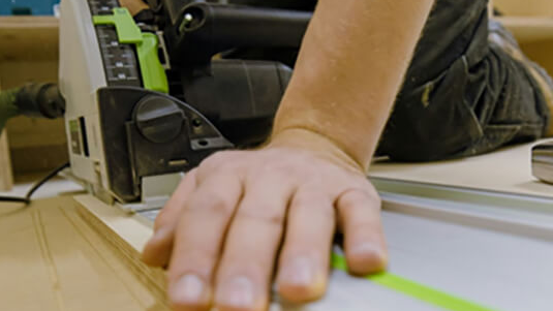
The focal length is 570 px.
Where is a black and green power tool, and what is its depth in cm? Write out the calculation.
Location: (162, 76)
Edge pixels: (78, 180), (224, 4)
Apparent size = sqrt((224 - 78)^2 + (180 - 4)^2) = 229 px
Actual size ≈ 23.0 cm
Depth = focal length * actual size / apparent size = 570 * 23.0 / 229 = 57.2 cm
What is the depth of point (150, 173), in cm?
53.8
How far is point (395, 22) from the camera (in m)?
0.433
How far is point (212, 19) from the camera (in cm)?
54.0
